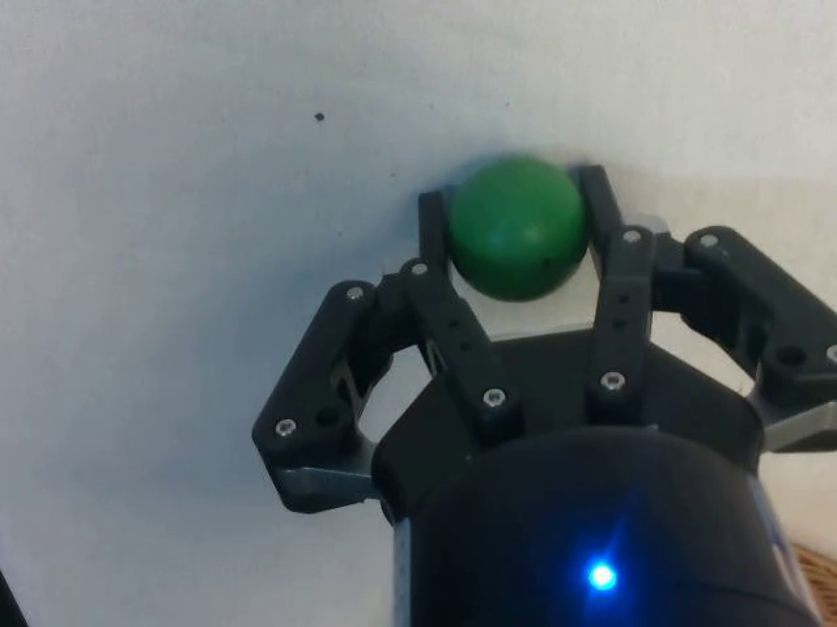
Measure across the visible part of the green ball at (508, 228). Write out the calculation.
True span ≈ 4.0 cm
Edge pixels: (450, 234), (585, 222)
Apparent span = √((585 - 450)² + (234 - 222)²) = 136 px
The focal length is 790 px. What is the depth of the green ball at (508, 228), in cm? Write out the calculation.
Distance = focal length × true span / apparent span = 790 × 4.0 / 136 = 23.2 cm
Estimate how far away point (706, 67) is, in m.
0.232
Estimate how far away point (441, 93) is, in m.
0.239
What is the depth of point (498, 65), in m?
0.233
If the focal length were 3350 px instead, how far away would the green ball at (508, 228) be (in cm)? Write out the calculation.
Distance = focal length × true span / apparent span = 3350 × 4.0 / 136 = 98.5 cm
